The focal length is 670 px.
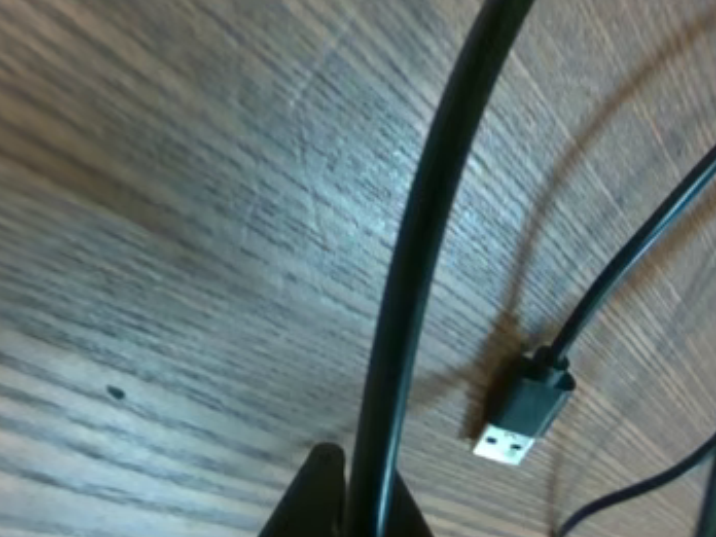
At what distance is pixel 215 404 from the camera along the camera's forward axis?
0.116 metres

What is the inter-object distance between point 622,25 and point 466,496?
0.410ft

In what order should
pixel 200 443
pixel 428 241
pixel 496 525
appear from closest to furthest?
1. pixel 428 241
2. pixel 200 443
3. pixel 496 525

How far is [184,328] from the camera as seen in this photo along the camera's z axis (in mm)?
104

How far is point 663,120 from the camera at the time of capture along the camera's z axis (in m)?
0.134

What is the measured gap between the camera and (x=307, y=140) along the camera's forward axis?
9.6cm

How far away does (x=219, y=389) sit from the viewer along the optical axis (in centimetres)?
11.4

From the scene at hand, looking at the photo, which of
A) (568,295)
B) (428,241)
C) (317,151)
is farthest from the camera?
(568,295)

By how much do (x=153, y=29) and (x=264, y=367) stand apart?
0.061 meters

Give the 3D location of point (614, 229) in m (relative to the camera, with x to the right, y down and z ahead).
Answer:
(0.056, -0.009, 0.146)

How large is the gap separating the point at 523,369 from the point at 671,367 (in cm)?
7.4

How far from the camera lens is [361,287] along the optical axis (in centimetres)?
11.7

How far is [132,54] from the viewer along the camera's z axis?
3.04 inches

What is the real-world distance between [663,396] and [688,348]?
0.020m

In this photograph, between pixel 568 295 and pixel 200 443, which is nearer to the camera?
pixel 200 443

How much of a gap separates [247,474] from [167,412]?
0.027 m

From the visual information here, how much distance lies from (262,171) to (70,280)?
3.0cm

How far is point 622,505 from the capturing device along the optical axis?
249 mm

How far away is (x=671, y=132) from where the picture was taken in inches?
5.40

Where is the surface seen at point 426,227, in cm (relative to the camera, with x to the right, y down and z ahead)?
(0.8, -0.5, 7.5)

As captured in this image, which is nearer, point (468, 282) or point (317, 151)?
point (317, 151)

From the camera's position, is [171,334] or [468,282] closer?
[171,334]

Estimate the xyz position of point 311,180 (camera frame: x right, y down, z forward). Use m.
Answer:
(-0.007, -0.013, 0.100)
